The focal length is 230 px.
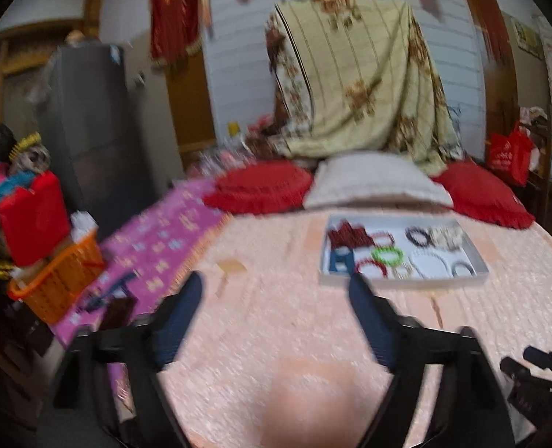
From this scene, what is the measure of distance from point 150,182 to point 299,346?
1741mm

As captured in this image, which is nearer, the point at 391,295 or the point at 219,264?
the point at 391,295

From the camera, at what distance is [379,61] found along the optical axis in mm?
793

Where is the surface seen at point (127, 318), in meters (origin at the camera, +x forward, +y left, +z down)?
(0.331, 0.279, 0.180)

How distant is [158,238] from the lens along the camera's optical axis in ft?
1.975

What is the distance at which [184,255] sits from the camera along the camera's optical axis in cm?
50.8

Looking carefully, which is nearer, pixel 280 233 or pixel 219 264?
pixel 219 264

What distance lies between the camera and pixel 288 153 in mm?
1008

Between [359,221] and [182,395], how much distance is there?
49.6 centimetres

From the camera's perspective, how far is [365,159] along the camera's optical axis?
637mm

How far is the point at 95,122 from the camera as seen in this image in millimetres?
894

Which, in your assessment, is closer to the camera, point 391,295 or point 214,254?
point 391,295

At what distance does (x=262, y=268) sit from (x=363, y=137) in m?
0.798

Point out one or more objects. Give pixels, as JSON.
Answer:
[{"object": "orange mesh basket", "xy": [58, 277]}]

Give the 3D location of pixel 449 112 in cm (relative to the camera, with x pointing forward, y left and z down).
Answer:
(80.7, -90.2, -57.2)

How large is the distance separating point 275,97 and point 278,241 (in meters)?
0.842

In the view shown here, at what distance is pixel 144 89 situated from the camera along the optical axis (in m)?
1.299

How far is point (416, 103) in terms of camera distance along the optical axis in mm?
842
